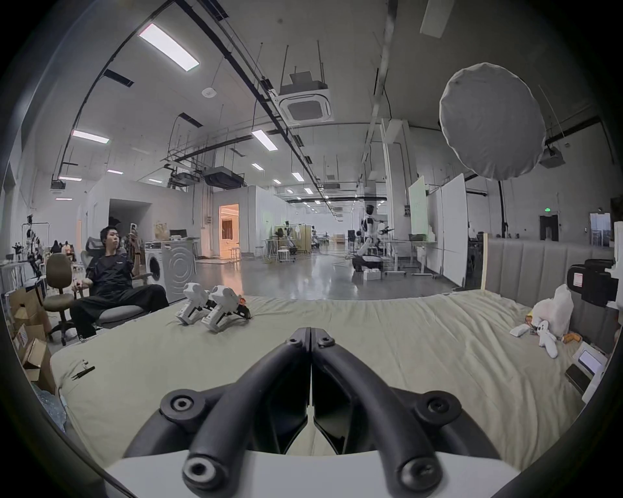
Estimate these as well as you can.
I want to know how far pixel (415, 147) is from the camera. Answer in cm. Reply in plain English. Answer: The depth of pixel (415, 147) is 526.4 cm.
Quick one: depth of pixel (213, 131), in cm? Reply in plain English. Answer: From the viewpoint of this photo, pixel (213, 131) is 455.4 cm away.
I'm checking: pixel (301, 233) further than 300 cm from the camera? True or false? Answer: True
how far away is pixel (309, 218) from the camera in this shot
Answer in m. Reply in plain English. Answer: The estimated depth of pixel (309, 218) from the camera is 7.296 m.
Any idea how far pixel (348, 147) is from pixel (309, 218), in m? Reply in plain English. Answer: Taking depth into account, pixel (348, 147) and pixel (309, 218) are 3.253 m apart.
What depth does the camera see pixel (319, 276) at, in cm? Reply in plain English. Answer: The range from the camera to pixel (319, 276) is 390.4 cm.
